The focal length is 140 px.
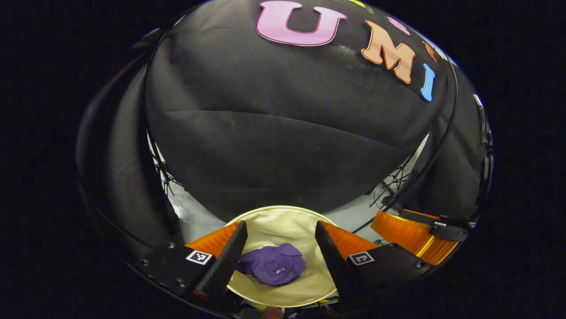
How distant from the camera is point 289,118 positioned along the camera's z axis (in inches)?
16.56

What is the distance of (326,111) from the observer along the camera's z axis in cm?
41.8

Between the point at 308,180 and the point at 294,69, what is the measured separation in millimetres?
486

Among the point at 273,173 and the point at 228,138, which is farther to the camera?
the point at 273,173

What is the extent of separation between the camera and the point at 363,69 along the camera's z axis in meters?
0.309

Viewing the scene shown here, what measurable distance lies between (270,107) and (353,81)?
0.294 m

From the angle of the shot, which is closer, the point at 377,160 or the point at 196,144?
the point at 196,144

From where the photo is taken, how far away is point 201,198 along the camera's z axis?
1.922 feet

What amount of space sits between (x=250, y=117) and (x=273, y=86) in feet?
0.413

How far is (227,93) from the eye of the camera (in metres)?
0.336

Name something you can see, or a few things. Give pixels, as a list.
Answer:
- purple garment (273,269)
- cream laundry hamper (283,216)

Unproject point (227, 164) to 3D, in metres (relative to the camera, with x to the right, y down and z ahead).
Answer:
(-0.205, 0.010, 0.489)

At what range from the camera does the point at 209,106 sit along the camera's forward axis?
348mm

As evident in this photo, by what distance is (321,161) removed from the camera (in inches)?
21.14

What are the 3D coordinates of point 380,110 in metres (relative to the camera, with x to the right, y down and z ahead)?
(0.373, -0.226, 0.412)

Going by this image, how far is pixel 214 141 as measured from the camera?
1.373ft

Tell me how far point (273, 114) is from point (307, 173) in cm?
30.8

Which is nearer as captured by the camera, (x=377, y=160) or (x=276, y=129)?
(x=276, y=129)
